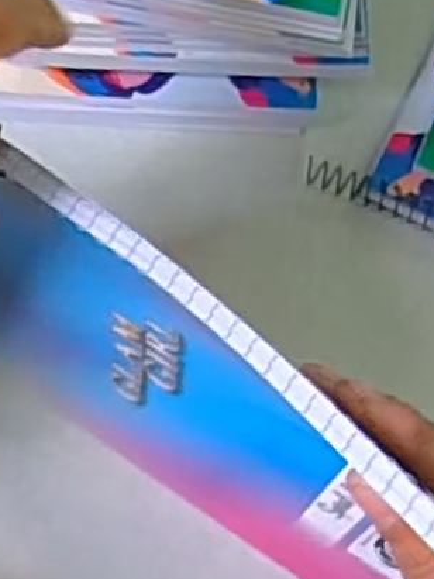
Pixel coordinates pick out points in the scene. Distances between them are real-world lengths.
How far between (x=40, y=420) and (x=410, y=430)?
6.27 inches

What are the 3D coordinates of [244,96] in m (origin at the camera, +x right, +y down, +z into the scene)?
(0.011, -0.080, 0.415)

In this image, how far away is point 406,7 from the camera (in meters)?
0.453

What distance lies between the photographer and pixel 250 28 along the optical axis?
362mm

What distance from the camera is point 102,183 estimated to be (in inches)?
16.06

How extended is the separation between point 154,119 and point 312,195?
7.2 cm

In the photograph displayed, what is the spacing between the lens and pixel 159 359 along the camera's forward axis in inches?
12.22

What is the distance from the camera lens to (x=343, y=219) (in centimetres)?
41.4

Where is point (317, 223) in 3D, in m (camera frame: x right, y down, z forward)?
(0.040, -0.027, 0.413)

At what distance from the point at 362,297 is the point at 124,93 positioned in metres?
0.126

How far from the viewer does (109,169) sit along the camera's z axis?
413 mm

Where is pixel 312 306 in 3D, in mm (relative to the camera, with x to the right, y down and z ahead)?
(37, 6, 401)

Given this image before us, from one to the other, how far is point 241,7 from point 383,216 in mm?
112

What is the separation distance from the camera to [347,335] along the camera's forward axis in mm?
399

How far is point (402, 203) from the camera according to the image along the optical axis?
0.414 meters

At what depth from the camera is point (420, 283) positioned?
40.8cm

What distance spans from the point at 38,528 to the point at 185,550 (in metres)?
0.052
